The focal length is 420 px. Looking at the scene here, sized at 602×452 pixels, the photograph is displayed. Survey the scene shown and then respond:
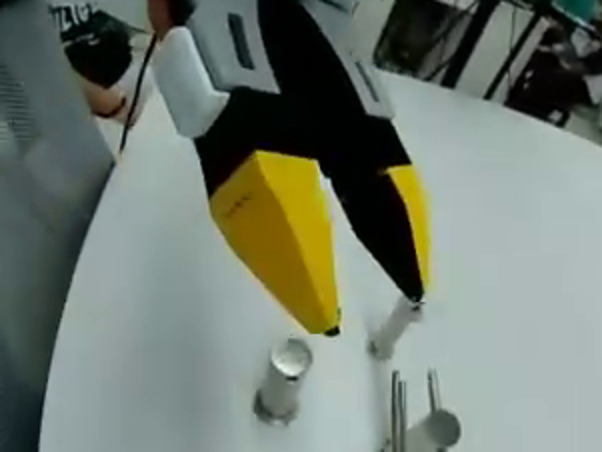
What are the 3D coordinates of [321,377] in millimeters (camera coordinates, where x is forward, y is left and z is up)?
(242, -11, -90)

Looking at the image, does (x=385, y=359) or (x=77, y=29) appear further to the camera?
(x=77, y=29)

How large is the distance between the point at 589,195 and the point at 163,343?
1.836ft

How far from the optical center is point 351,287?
0.295 meters

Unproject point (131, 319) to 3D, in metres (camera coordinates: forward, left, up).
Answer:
(0.245, 0.108, -0.053)

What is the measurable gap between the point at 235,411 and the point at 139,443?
0.192 feet

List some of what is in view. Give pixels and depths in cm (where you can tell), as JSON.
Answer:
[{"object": "pins", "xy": [397, 325], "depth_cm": 23.4}, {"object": "cotter pin", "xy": [397, 417]}]

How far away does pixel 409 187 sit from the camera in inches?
5.76

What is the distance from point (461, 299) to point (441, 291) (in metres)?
0.018

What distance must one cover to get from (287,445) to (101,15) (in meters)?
0.936

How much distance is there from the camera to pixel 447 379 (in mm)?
256

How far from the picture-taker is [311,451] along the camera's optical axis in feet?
0.685

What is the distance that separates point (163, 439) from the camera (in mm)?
199

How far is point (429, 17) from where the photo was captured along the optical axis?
187.4cm

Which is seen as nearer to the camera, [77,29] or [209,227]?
[209,227]

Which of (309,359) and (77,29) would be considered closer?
(309,359)

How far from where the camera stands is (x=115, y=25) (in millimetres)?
813

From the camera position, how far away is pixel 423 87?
57.4 cm
